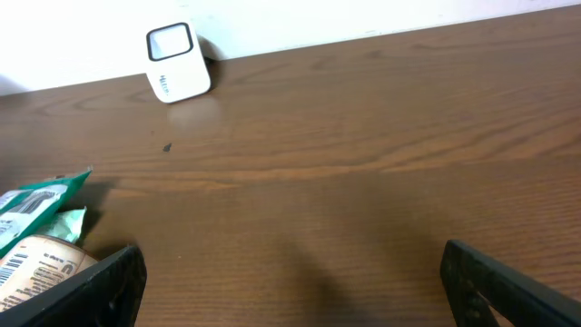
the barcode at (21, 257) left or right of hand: left
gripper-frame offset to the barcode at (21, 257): 17.6 cm left / 6.6 cm down / 7.6 cm forward
